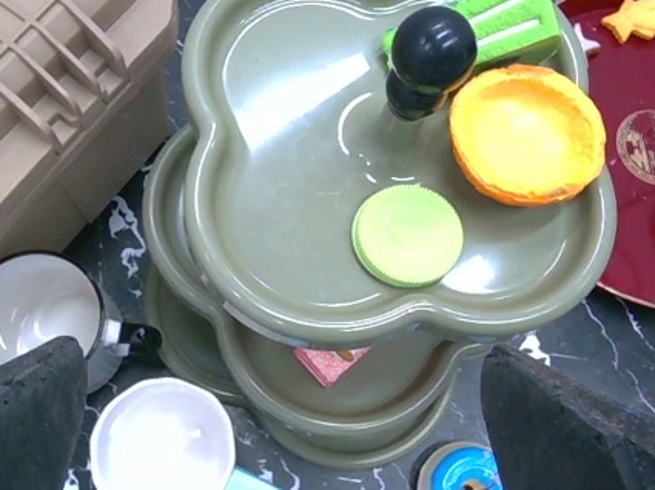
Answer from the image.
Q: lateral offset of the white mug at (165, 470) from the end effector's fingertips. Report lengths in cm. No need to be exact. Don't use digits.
Seven centimetres to the left
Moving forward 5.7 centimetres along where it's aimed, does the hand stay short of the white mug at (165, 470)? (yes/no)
Yes
